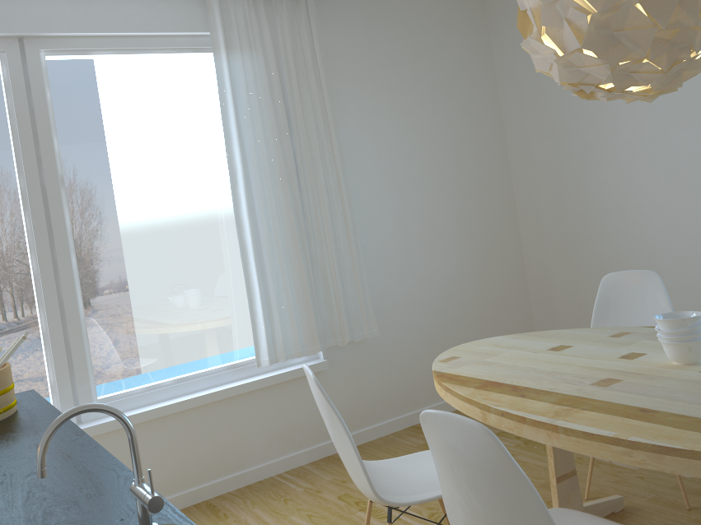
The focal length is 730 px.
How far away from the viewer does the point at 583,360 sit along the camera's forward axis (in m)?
2.67

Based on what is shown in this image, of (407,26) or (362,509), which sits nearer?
(362,509)

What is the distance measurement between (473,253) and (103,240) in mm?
2405

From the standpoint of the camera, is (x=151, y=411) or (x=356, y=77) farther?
(x=356, y=77)

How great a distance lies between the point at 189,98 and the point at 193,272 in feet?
3.15

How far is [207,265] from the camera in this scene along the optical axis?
3.99 m

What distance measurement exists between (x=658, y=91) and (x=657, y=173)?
2.12m

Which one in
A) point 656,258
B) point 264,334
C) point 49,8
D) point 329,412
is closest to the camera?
point 329,412

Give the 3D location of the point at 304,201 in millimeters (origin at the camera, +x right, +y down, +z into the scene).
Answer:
(-262, -349, 4122)

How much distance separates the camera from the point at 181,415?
382 cm

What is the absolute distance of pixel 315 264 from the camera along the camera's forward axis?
4147 mm

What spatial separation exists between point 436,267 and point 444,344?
1.64 feet

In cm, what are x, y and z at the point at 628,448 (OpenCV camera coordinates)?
(69, 46, 186)

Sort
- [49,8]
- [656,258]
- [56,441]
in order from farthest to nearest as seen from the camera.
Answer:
[656,258] > [49,8] > [56,441]

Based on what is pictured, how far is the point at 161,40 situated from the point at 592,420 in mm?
2943

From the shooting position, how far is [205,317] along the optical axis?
13.1ft

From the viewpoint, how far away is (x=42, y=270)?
351cm

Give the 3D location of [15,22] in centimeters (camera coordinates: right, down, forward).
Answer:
(-161, -115, 339)

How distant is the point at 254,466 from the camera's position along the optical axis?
13.2ft

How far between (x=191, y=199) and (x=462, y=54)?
216 centimetres

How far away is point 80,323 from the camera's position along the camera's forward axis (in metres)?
3.61

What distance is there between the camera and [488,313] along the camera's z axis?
16.3ft
